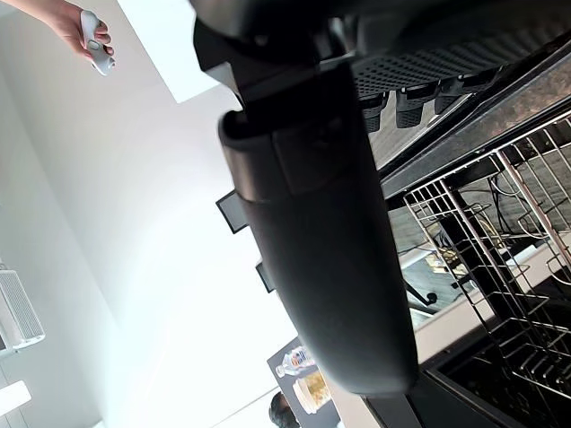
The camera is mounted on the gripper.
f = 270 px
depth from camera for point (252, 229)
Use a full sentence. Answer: Along the camera's viewing axis, point (252, 229) is 0.062 m out.
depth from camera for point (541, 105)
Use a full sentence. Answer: Along the camera's viewing axis, point (541, 105) is 0.162 m out.
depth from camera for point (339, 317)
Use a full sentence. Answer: Along the camera's viewing axis, point (339, 317) is 0.063 m out.
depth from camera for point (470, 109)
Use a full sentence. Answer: Along the camera's viewing axis, point (470, 109) is 0.199 m out.
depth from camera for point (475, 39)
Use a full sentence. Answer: Along the camera's viewing axis, point (475, 39) is 0.050 m out.
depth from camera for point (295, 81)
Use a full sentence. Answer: Along the camera's viewing axis, point (295, 81) is 0.046 m out.
